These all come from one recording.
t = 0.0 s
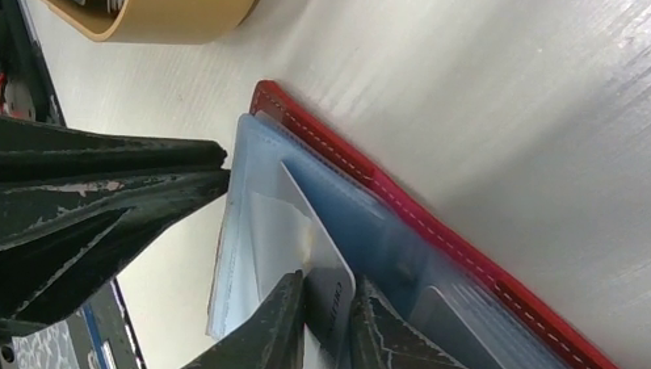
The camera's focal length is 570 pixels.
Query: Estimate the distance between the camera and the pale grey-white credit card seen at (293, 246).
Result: That's 16.2 centimeters.
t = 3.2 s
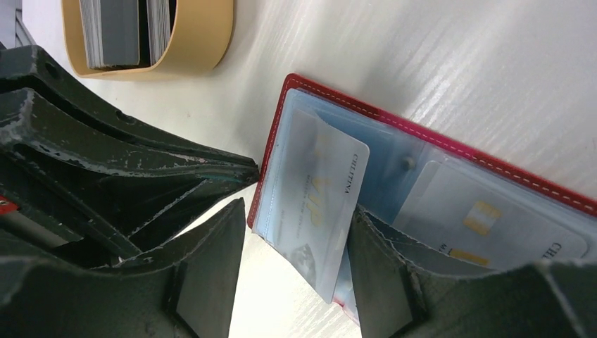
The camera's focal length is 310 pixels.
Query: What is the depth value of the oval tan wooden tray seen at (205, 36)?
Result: It's 17.7 centimeters away.
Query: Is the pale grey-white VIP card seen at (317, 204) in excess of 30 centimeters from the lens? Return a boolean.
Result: False
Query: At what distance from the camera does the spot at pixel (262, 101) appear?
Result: I'd estimate 18.7 centimeters.
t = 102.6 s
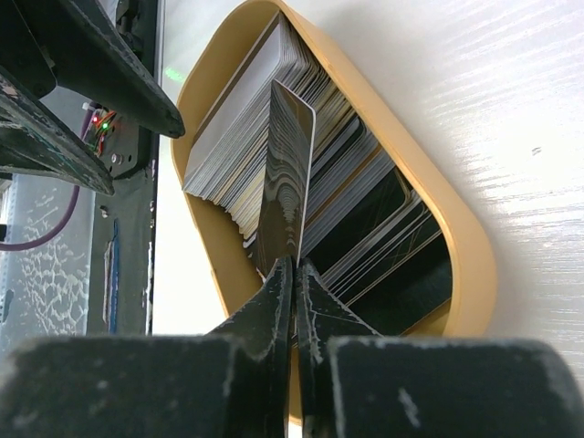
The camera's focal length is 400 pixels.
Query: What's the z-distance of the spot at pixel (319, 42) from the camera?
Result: About 16.2 centimeters.
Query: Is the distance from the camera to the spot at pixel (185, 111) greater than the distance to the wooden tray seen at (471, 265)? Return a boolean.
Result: True
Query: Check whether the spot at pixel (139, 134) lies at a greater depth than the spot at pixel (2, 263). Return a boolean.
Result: False
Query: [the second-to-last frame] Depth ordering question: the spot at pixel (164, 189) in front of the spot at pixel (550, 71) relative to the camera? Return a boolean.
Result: False
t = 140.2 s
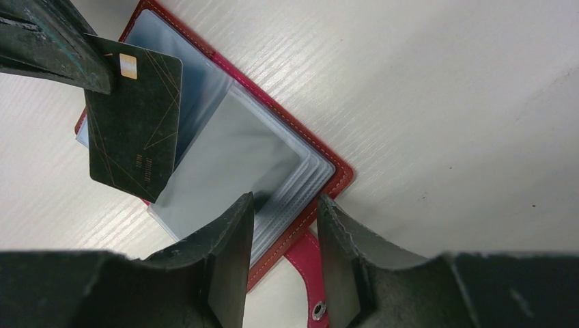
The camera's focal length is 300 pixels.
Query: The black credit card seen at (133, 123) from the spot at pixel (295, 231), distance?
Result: That's roughly 10.5 centimeters.
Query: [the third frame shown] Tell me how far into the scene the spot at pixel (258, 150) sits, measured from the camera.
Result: About 18.2 centimeters from the camera.
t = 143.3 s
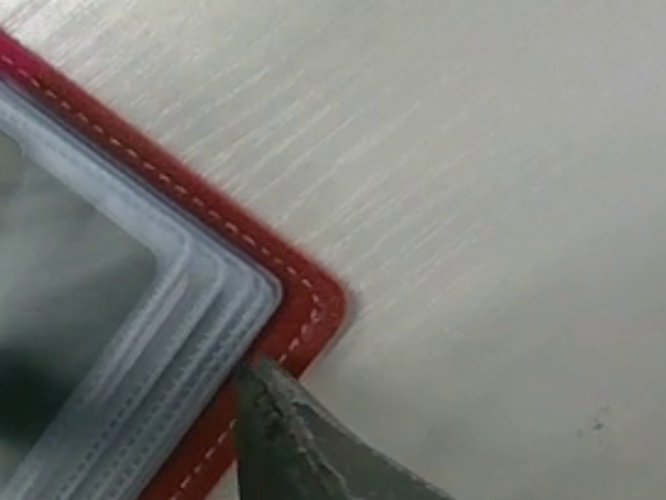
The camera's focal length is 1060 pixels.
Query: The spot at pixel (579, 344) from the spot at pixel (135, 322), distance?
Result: They're about 6.2 centimeters apart.
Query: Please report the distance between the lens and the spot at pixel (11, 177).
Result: Close to 14.1 centimeters.
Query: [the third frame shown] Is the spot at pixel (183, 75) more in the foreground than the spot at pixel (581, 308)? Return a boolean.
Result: False
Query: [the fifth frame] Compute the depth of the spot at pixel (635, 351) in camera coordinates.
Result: Somewhere near 15.7 centimeters.
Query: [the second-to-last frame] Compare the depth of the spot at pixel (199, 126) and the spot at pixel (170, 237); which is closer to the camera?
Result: The spot at pixel (199, 126) sits closer.
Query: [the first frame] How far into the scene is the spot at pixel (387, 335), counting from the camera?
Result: The depth is 9.8 centimeters.
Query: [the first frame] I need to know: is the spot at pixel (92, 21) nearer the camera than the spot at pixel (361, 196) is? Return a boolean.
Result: False
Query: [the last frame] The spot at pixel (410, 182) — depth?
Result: About 15.5 centimeters.
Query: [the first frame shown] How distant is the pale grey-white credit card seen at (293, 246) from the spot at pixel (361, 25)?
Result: Roughly 6.3 centimeters in a straight line.
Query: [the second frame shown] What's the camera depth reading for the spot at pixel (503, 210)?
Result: Close to 10.6 centimeters.
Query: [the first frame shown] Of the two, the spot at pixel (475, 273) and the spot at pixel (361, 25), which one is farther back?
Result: The spot at pixel (361, 25).
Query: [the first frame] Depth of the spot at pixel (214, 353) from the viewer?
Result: Its depth is about 9.0 centimeters.
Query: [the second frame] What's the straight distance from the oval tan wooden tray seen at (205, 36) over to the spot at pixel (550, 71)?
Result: Somewhere around 16.4 centimeters.
